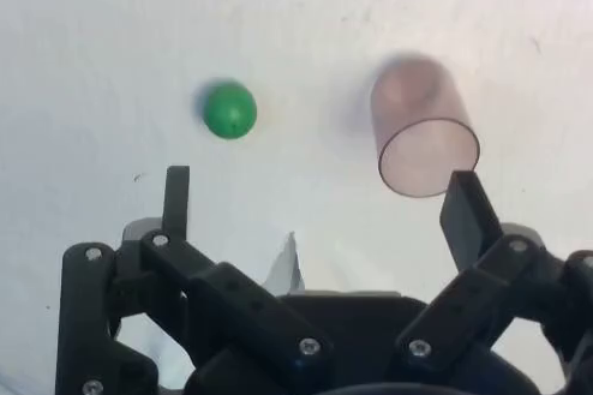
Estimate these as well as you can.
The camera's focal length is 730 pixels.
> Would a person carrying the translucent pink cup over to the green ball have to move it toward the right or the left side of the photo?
left
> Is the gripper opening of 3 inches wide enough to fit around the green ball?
yes
